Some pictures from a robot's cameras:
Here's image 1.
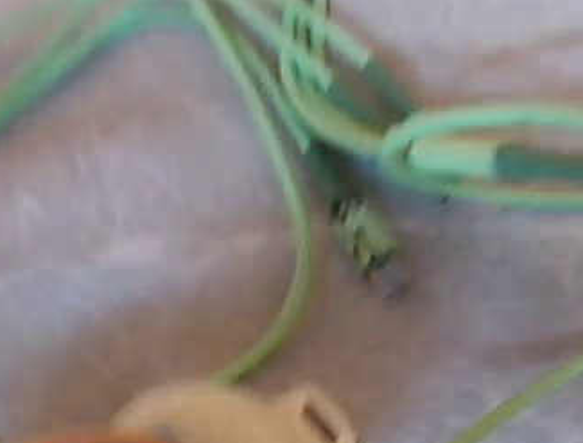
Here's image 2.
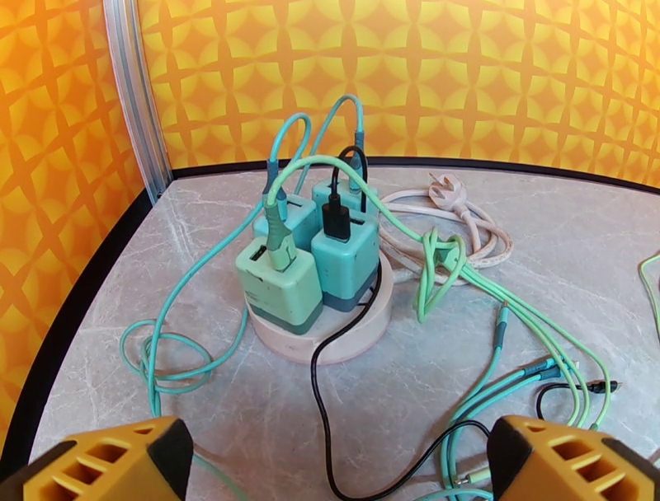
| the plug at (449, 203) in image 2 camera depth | 0.306 meters |
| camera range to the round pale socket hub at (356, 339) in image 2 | 0.208 meters |
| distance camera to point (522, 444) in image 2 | 0.070 meters |
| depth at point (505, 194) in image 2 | 0.351 meters |
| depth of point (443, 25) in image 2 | 0.313 meters |
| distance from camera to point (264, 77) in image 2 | 0.370 meters |
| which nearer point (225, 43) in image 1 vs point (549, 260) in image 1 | Point (549, 260) in image 1 |
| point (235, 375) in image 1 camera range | 0.175 meters |
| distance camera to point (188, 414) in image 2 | 0.187 meters |
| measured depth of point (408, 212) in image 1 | 0.174 meters |
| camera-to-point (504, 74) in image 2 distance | 0.343 meters |
